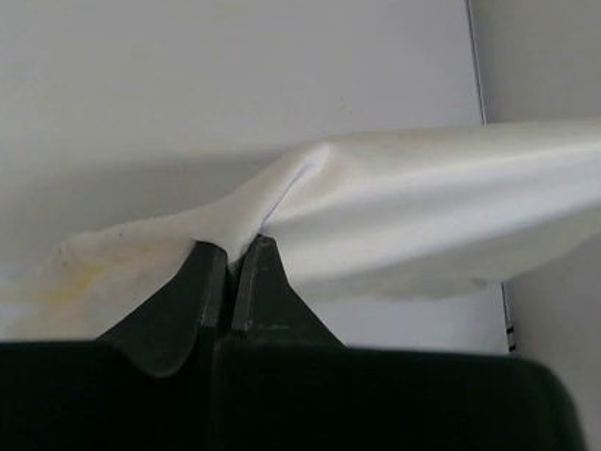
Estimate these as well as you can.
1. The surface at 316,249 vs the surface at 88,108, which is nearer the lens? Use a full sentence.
Between the surface at 316,249 and the surface at 88,108, the one that comes first in depth is the surface at 316,249.
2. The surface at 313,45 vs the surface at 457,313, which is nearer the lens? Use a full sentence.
Between the surface at 313,45 and the surface at 457,313, the one that comes first in depth is the surface at 313,45.
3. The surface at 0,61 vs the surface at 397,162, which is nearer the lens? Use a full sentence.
Between the surface at 0,61 and the surface at 397,162, the one that comes first in depth is the surface at 397,162.
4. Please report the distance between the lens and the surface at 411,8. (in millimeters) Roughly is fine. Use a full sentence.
The surface at 411,8 lies at roughly 780mm from the camera.
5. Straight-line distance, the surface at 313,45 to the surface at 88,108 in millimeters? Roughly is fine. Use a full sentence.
Between the surface at 313,45 and the surface at 88,108, the distance is 289mm.
